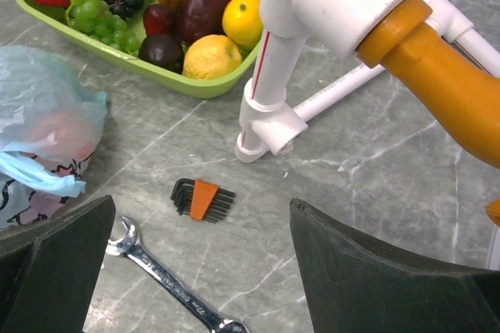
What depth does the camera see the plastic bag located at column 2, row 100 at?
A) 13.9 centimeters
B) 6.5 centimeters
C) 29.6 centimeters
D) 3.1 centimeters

C

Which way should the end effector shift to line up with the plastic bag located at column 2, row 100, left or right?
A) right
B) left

B

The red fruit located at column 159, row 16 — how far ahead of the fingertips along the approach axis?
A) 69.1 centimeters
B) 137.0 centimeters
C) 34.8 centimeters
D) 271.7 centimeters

C

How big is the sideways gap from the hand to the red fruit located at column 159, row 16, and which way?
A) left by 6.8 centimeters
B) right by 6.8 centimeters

A

